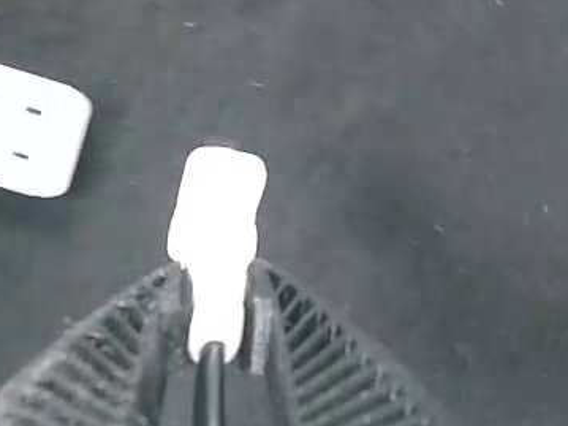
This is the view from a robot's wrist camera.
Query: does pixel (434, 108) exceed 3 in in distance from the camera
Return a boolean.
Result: True
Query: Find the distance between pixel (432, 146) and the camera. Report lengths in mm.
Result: 207 mm
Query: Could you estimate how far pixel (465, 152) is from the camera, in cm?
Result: 20.8 cm
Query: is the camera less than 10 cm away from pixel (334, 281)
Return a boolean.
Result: False
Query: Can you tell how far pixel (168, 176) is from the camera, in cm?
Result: 20.1 cm
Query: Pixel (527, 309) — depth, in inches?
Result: 8.3 in
